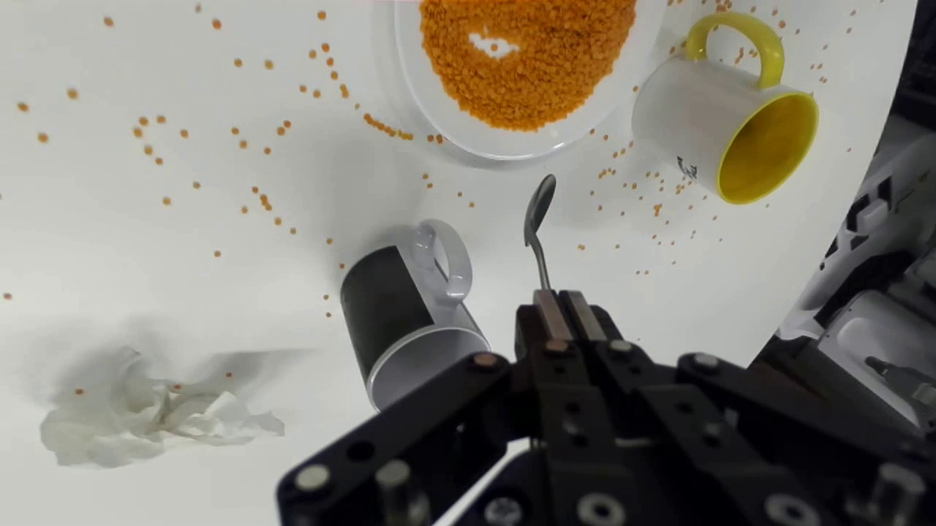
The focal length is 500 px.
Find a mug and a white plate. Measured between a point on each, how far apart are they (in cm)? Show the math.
Mug: at (726, 123), depth ≈ 32.4 cm
White plate: at (502, 145), depth ≈ 35.2 cm
Gap in the image plane ≈ 14.3 cm
Depth gap = 35.2 - 32.4 = 2.8 cm
Total distance = √(gap in the image plane² + depth gap²) = √(14.3² + 2.8²) = 14.6 cm
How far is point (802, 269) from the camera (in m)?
0.651
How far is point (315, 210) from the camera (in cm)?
34.2
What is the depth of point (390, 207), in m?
0.363
